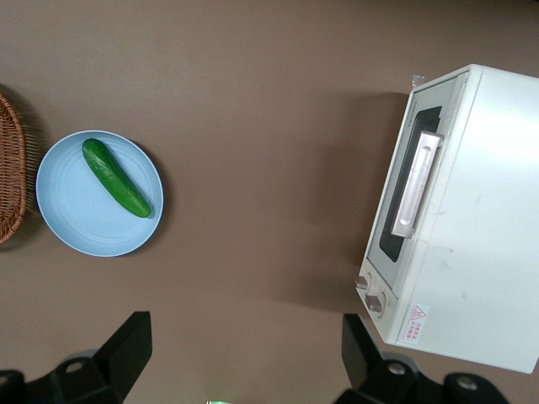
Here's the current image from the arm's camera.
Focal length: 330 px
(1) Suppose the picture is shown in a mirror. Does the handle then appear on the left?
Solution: Yes
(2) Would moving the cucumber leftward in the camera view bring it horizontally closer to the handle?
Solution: No
